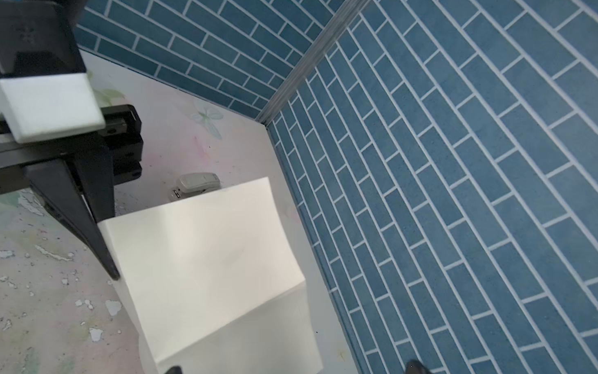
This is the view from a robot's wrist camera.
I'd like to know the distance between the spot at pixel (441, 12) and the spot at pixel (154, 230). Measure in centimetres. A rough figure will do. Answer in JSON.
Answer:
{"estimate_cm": 70}
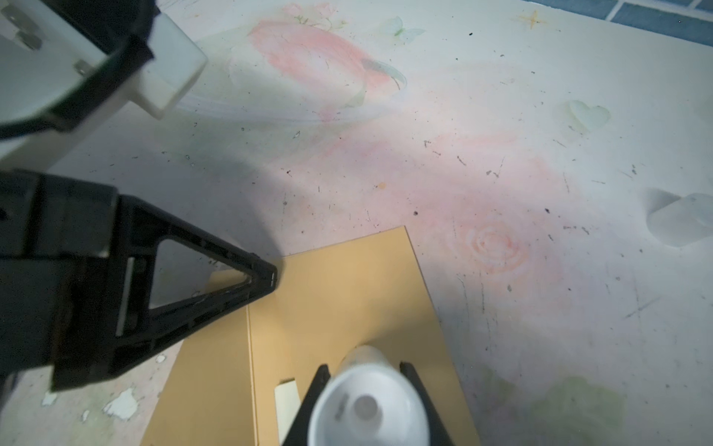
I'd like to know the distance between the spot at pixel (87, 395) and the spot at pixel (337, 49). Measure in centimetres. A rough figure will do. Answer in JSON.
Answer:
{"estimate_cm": 31}
